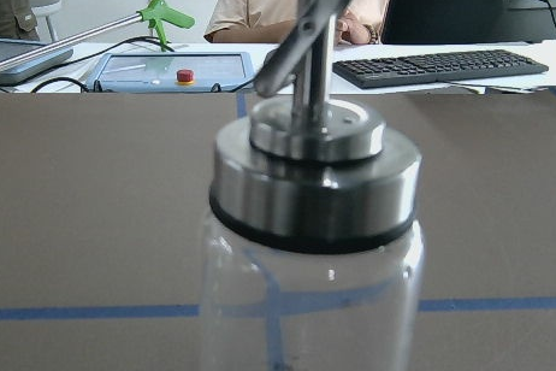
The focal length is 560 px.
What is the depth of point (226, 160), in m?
0.13
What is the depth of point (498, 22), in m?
0.82
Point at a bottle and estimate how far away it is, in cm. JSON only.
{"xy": [312, 246], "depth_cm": 12.2}
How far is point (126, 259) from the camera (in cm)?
37.3
